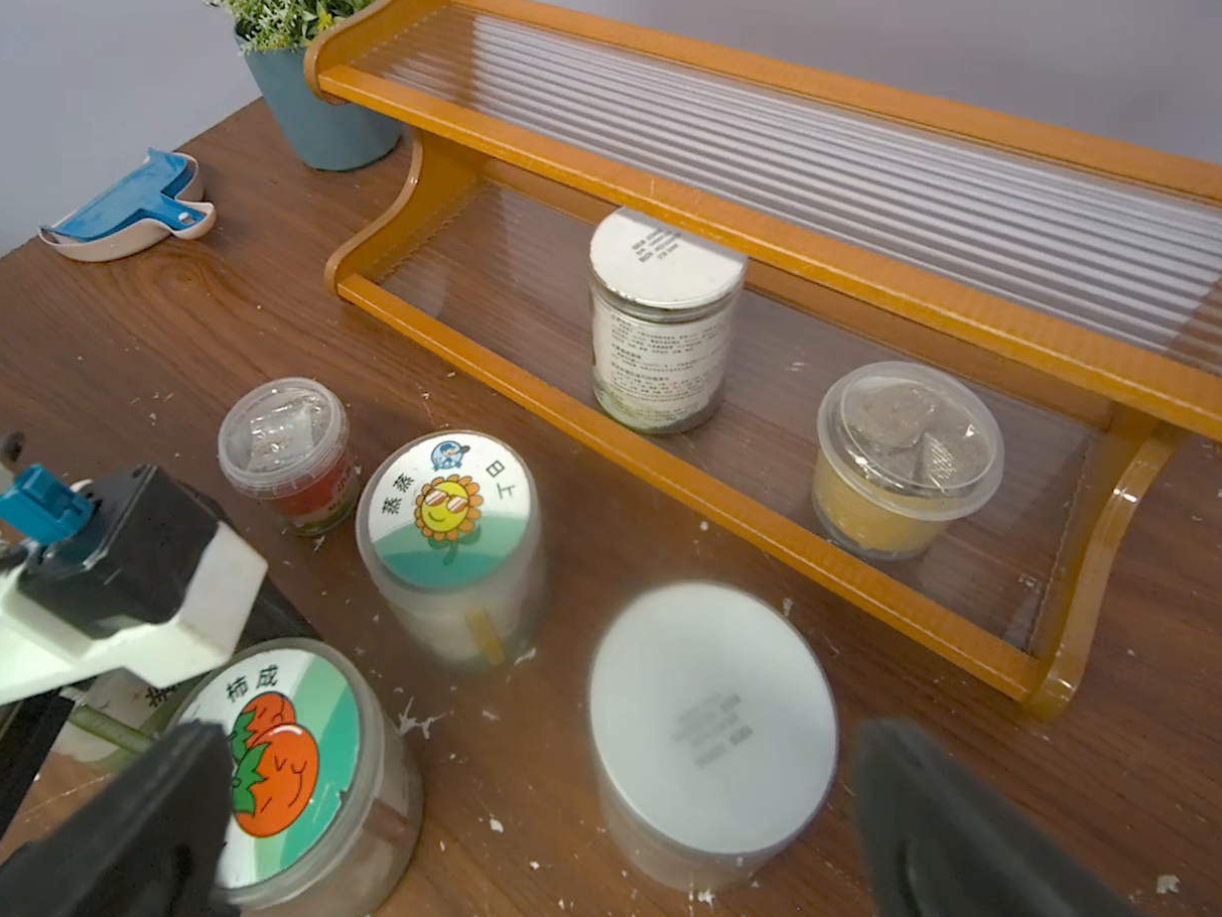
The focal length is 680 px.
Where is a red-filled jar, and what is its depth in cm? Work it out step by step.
Position in the image: (290, 466)
Edges: (225, 475), (346, 444)
Size in the image = sqrt((346 - 225)^2 + (475 - 444)^2) = 125 px
Actual size ≈ 6.5 cm
Depth = focal length * actual size / size in the image = 680 * 6.5 / 125 = 35.4 cm
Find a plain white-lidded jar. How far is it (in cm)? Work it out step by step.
Position in the image: (713, 717)
Edges: (596, 751), (835, 714)
Size in the image = sqrt((835 - 596)^2 + (751 - 714)^2) = 242 px
Actual size ≈ 8.3 cm
Depth = focal length * actual size / size in the image = 680 * 8.3 / 242 = 23.3 cm
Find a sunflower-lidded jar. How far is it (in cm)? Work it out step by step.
Position in the image: (451, 508)
Edges: (362, 559), (541, 544)
Size in the image = sqrt((541 - 362)^2 + (559 - 544)^2) = 180 px
Actual size ≈ 8.1 cm
Depth = focal length * actual size / size in the image = 680 * 8.1 / 180 = 30.6 cm
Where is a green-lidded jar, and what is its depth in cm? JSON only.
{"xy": [323, 827], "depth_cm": 23.6}
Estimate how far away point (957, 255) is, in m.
0.29
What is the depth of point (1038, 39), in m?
0.45
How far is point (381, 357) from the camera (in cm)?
51.2
